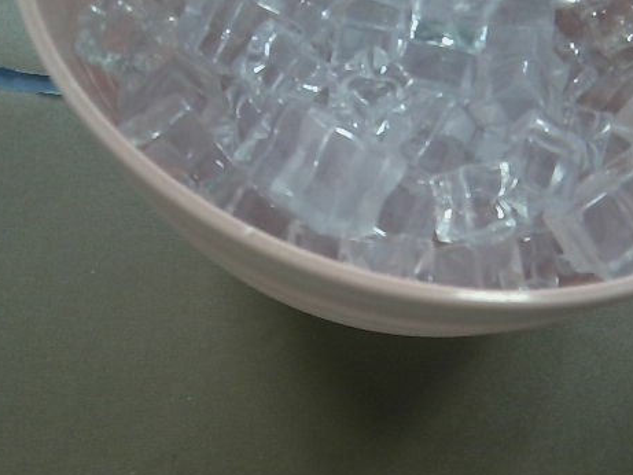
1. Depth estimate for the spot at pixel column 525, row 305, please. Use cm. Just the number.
11.8
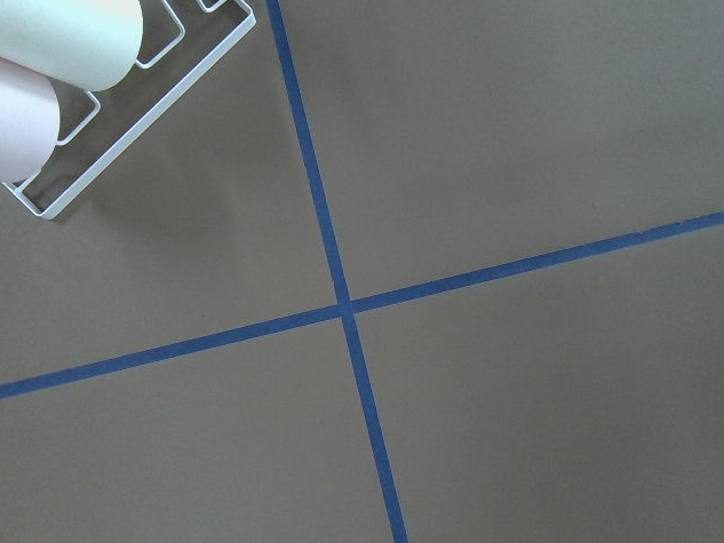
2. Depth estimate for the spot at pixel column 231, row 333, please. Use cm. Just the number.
40.0
